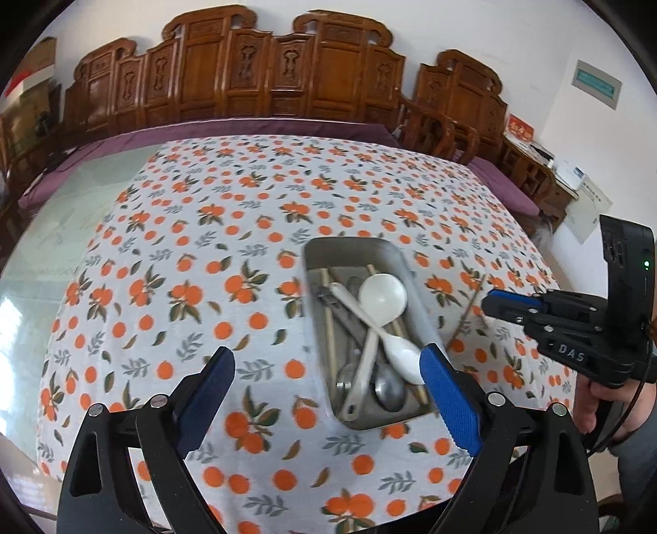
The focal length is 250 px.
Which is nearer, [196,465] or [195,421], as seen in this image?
[195,421]

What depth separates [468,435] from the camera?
0.065 meters

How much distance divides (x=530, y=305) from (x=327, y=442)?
0.215 metres

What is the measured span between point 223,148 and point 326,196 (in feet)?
1.053

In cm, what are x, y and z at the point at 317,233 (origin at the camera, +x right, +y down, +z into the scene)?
(-1.6, -6.8, 37.2)

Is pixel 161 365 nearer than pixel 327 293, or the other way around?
pixel 161 365

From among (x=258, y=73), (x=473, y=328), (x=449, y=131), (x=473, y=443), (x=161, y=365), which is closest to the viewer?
(x=473, y=443)

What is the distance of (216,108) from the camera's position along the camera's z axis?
0.971 metres

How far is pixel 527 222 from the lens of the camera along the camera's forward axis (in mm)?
1017

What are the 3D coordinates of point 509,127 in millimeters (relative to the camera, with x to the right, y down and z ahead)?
(1256, -1048, 1168)

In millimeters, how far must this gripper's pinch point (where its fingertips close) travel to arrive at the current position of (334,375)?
129

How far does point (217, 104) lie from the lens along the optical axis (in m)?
0.959

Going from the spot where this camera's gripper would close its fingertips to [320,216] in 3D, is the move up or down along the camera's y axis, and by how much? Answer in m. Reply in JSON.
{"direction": "up", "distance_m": 0.137}

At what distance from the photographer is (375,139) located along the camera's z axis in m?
1.012

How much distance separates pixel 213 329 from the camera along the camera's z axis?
0.829 feet

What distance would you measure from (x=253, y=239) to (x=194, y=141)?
466 millimetres

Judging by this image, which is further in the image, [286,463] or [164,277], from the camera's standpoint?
[164,277]

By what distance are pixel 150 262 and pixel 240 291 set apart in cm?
15.0

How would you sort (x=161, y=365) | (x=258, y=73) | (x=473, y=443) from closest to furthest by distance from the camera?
(x=473, y=443) → (x=161, y=365) → (x=258, y=73)

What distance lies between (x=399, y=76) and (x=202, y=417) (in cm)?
152.5

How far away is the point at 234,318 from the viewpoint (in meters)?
0.266

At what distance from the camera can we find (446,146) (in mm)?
755

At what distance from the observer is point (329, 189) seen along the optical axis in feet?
1.502

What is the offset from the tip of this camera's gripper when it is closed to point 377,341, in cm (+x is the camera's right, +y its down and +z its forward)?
(5.1, 3.0, 12.1)

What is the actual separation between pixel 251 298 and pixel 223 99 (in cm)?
122.1

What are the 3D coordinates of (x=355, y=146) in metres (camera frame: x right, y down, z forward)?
(0.076, -0.374, 0.636)

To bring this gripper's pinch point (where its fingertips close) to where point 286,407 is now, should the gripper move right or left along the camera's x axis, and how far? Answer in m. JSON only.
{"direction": "left", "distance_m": 0.040}
